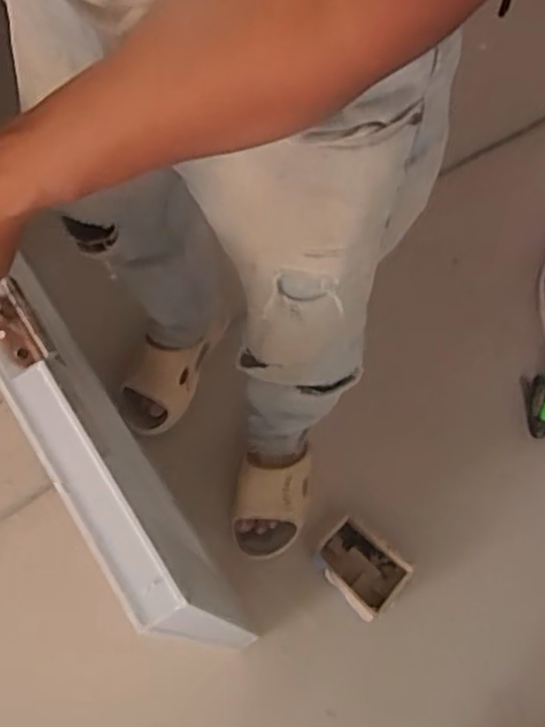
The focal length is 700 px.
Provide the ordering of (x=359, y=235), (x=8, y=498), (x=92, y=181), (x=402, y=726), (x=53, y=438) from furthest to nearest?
1. (x=8, y=498)
2. (x=402, y=726)
3. (x=359, y=235)
4. (x=53, y=438)
5. (x=92, y=181)

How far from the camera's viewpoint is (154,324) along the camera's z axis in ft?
3.22

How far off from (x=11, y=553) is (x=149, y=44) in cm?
82.4

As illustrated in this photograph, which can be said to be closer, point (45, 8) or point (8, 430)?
point (45, 8)

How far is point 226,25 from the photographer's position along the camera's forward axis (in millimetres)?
299

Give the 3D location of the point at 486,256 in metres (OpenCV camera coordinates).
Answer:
(0.357, -0.177, 1.194)

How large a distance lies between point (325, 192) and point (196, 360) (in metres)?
0.60

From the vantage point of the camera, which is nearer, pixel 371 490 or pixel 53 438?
pixel 53 438

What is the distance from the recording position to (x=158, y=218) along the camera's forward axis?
70.3 cm

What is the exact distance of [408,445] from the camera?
3.555ft

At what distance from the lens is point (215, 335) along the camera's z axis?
1063 mm

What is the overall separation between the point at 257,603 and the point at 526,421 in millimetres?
474

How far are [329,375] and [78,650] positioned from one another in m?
0.54

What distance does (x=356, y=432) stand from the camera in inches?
43.91

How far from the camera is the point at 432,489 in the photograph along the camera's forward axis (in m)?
1.03

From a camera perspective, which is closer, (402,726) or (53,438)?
(53,438)

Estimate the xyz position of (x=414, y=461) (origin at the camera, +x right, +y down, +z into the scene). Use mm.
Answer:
(217, 151, 1065)

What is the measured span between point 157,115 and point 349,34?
0.10m

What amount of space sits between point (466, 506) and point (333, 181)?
0.68 metres

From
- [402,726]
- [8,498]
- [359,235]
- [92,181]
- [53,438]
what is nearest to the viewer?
[92,181]

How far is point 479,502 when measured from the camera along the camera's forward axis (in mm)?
997

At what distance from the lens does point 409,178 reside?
1.578 ft

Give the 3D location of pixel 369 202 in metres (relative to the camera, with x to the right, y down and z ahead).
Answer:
(0.064, -0.107, 0.477)
